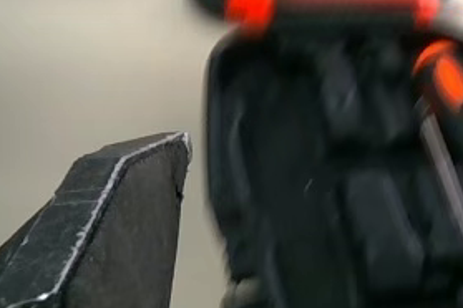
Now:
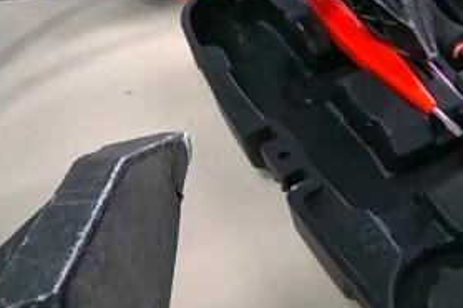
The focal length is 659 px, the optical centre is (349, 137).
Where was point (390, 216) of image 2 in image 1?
out of view
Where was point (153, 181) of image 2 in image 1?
on the gripper
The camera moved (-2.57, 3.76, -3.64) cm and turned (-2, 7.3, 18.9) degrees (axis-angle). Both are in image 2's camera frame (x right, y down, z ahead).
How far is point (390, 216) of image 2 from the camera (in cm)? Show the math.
Same point in image 1: out of view, so can't triangulate
Estimated depth ≈ 25.3 cm
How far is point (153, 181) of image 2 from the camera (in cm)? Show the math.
Same point in image 1: it moves with the camera, so can't triangulate
Estimated depth ≈ 8.5 cm
